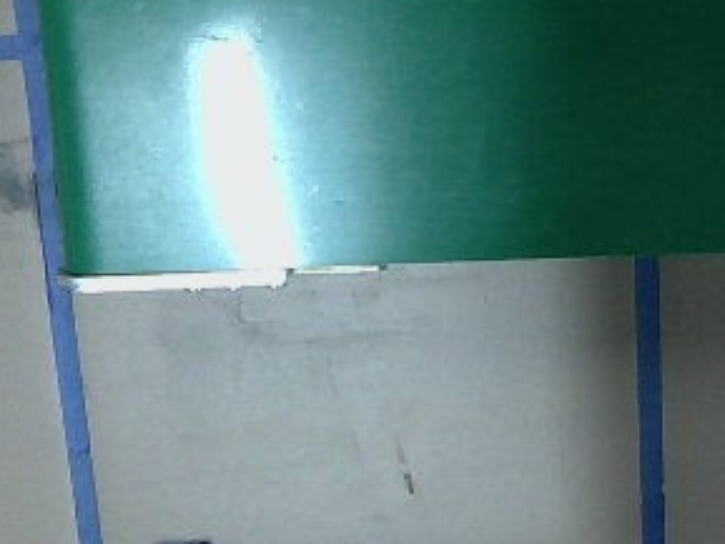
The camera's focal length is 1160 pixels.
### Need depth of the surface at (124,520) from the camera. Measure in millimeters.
526 millimeters

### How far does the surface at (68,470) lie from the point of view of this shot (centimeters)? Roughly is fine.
52 centimeters

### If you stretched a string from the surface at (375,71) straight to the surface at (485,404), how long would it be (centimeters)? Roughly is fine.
17 centimeters

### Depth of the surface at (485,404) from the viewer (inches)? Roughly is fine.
19 inches

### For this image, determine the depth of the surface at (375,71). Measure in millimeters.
388 millimeters

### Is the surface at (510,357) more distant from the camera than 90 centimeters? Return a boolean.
false

